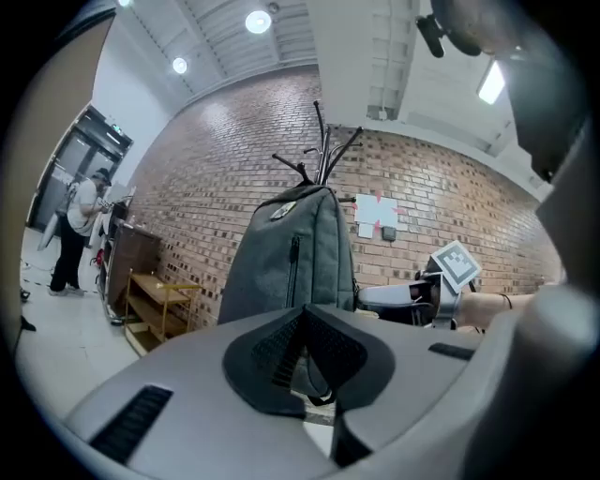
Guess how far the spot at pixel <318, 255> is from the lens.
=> approximately 8.9 inches
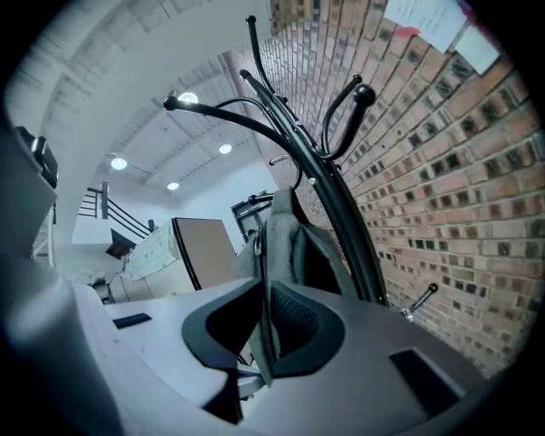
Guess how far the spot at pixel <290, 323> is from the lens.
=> approximately 2.9 inches
